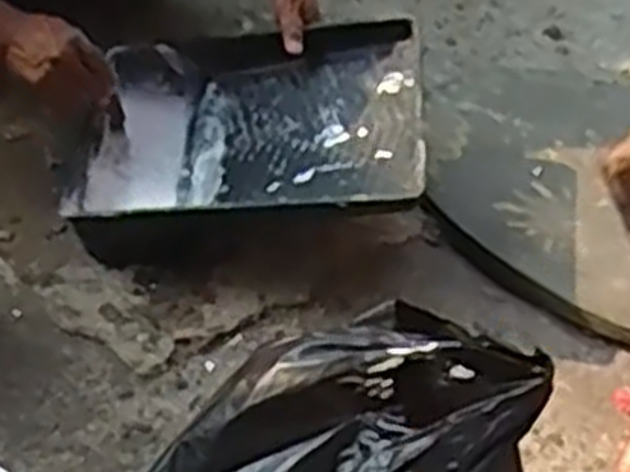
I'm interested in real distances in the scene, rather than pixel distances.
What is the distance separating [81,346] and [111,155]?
0.243m

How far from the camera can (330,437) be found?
2.407 ft

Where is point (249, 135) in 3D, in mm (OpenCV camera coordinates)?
(-69, -106, 1129)

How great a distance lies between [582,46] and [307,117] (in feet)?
1.790

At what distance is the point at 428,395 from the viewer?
0.713m

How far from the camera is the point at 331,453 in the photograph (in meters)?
0.731

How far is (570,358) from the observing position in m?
1.068

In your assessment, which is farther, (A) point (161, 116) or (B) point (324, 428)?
(A) point (161, 116)

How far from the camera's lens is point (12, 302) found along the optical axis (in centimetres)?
100.3

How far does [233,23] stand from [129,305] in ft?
1.821

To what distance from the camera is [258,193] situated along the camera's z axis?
105.9 cm

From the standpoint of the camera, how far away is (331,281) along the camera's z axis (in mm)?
1074

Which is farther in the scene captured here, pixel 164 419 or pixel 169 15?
pixel 169 15

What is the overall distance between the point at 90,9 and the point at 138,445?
0.664 m

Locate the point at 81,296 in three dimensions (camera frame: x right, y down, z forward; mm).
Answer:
(-228, 59, 1021)

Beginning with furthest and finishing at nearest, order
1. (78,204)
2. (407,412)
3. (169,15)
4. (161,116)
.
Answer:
(169,15) → (161,116) → (78,204) → (407,412)

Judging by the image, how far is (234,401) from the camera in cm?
75.1

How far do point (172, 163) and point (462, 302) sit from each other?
0.337 m

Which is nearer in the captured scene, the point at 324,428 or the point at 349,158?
the point at 324,428

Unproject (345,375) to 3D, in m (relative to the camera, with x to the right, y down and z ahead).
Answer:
(0.021, 0.096, 0.730)

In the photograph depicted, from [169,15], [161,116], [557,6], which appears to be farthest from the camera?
[557,6]

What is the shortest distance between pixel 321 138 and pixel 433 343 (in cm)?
40.8

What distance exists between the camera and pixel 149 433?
0.924 meters
